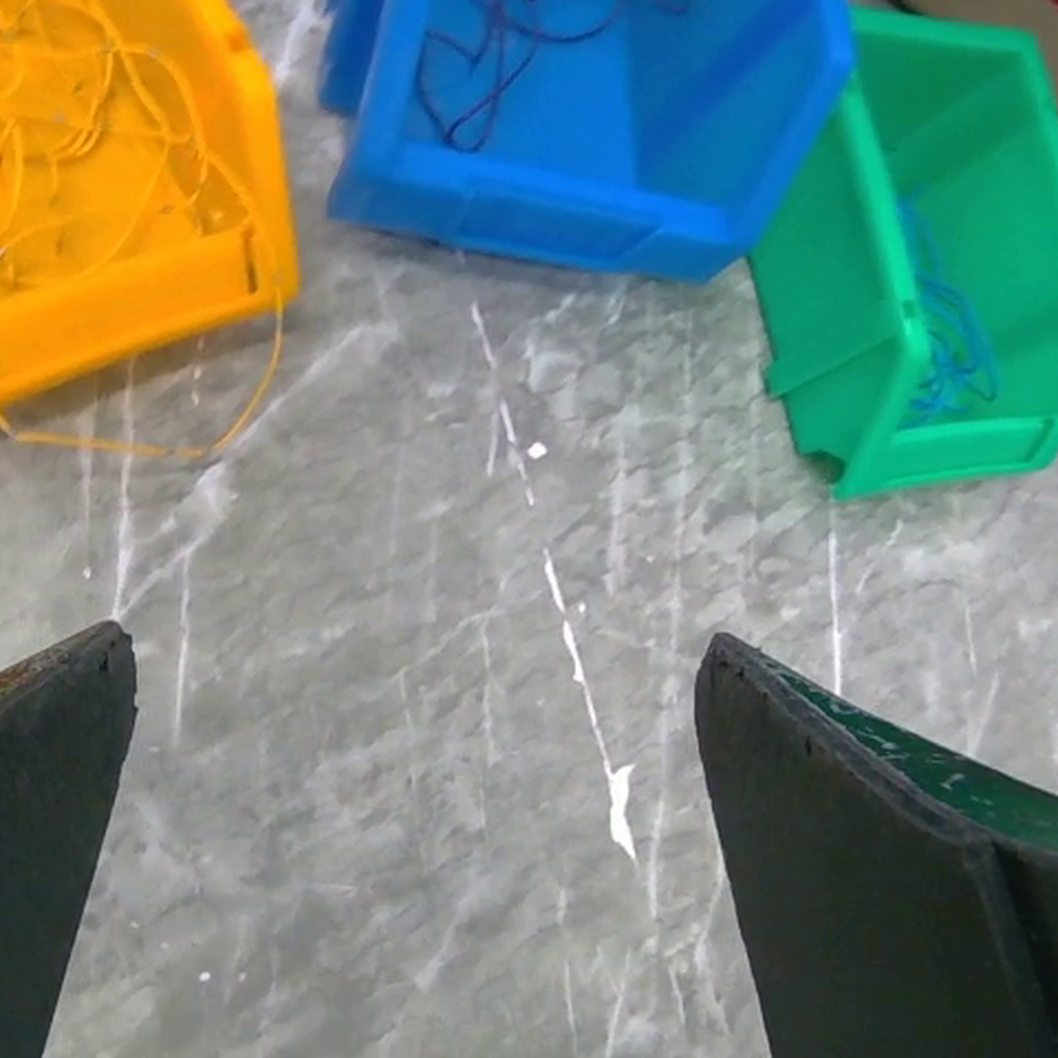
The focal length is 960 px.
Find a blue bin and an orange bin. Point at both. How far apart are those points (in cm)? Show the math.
Blue bin: at (679, 111), depth ≈ 37.4 cm
Orange bin: at (25, 144), depth ≈ 31.0 cm
Difference across the image ≈ 23.3 cm
Depth difference = 37.4 − 31.0 = 6.4 cm
Distance = √(difference across the image² + depth difference²) = √(23.3² + 6.4²) = 24.2 cm
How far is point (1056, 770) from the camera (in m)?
0.421
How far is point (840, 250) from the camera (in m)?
0.362
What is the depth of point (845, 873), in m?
0.092
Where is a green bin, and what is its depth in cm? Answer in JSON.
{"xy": [940, 159], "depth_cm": 43.5}
